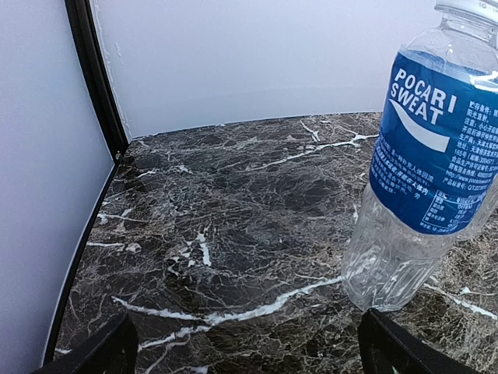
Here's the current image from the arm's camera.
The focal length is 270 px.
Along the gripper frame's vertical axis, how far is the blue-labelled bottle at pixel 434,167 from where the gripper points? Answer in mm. Shift 60 mm up.
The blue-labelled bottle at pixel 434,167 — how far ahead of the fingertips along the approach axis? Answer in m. The blue-labelled bottle at pixel 434,167: 0.018 m.
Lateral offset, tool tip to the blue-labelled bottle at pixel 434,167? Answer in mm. 71 mm to the right, roughly.
